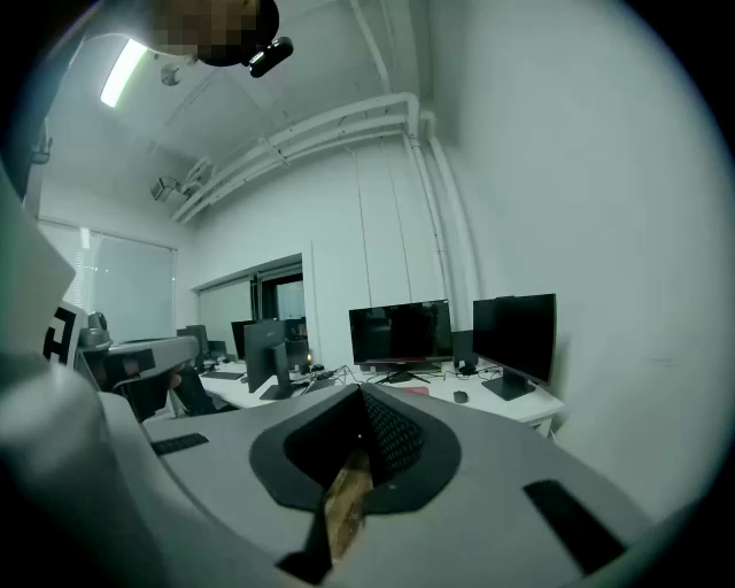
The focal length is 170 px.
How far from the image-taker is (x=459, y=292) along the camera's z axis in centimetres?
116.5

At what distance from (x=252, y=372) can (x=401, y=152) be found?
1973 mm

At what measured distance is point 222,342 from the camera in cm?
167.3

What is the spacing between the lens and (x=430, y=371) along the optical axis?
1.018m

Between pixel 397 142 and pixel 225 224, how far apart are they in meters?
2.247

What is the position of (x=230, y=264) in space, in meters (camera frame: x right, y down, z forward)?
(-1.615, -0.386, 1.735)

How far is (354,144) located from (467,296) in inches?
69.87

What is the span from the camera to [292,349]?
139.3cm

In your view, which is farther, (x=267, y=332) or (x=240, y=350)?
(x=240, y=350)

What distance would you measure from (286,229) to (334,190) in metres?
0.592

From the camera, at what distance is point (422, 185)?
119.0 centimetres

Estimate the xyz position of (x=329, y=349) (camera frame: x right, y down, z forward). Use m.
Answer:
(-0.312, 0.439, 1.398)

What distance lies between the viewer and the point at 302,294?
1.725m

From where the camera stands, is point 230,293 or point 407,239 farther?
point 230,293

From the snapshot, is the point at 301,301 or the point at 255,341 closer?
the point at 255,341

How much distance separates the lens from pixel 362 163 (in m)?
1.377

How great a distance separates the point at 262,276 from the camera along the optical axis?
5.888ft

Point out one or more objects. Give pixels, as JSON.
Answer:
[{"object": "mat", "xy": [414, 389]}]
